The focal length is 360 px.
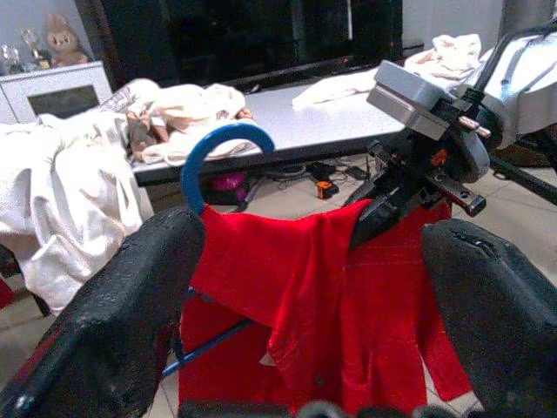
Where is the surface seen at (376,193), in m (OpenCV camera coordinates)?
(0.071, -0.015, 0.260)

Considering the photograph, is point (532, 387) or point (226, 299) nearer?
point (532, 387)

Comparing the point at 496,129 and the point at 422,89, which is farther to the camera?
the point at 496,129

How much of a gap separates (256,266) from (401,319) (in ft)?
0.551

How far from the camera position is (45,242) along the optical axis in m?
0.429

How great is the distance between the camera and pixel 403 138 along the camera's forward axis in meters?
0.253

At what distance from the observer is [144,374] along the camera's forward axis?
0.218ft

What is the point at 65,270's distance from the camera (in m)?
0.444

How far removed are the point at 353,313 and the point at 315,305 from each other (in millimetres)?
54

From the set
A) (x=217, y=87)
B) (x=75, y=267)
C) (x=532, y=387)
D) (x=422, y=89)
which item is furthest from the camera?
(x=217, y=87)

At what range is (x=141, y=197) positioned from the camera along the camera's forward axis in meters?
0.486

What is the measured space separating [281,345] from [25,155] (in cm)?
44.3

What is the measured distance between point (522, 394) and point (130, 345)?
70mm

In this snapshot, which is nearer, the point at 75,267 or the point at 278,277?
the point at 278,277

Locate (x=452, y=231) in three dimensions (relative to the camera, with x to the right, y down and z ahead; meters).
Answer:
(0.043, 0.004, 0.087)

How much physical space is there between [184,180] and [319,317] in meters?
0.147

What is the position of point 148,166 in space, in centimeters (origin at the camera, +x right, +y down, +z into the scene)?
(-18.8, -6.8, 49.6)

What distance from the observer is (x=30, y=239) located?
1.480ft

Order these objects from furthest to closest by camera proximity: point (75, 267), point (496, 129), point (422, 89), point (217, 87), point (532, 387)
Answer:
point (217, 87)
point (75, 267)
point (496, 129)
point (422, 89)
point (532, 387)

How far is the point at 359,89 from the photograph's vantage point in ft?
2.659

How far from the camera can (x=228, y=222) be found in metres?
0.193

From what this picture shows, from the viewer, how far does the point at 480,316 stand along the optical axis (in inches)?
2.87
